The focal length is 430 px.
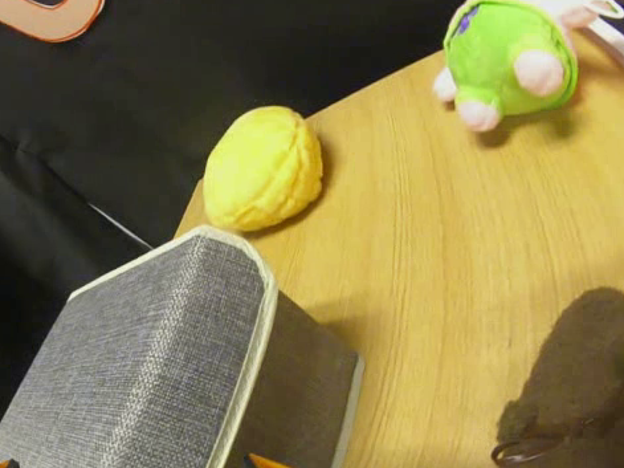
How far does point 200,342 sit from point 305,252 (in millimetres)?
285

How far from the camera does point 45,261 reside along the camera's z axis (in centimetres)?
81.1

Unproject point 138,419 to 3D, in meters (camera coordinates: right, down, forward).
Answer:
(-0.064, 0.085, 0.148)

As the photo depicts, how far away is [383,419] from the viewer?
26.6 centimetres

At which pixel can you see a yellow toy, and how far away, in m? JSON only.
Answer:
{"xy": [262, 167], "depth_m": 0.456}

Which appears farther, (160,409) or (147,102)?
(147,102)

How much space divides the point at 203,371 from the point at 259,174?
12.22 inches

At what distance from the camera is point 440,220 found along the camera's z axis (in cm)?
36.7

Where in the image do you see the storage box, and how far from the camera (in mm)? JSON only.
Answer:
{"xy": [315, 374], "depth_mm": 245}

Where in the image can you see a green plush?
(510, 55)

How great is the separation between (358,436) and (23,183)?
3.023ft

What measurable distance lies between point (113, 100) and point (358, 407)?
2.602 ft

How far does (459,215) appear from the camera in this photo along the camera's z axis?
14.04 inches

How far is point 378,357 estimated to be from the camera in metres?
0.311

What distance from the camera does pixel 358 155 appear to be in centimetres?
52.6

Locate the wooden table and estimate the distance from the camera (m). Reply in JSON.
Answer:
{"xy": [460, 230], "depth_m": 0.346}

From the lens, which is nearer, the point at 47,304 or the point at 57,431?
the point at 57,431

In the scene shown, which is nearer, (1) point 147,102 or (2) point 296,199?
(2) point 296,199

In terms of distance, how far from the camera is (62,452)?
0.153 meters

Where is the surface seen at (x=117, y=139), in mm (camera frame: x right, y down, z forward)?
(-410, -250, 873)

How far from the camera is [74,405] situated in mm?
179
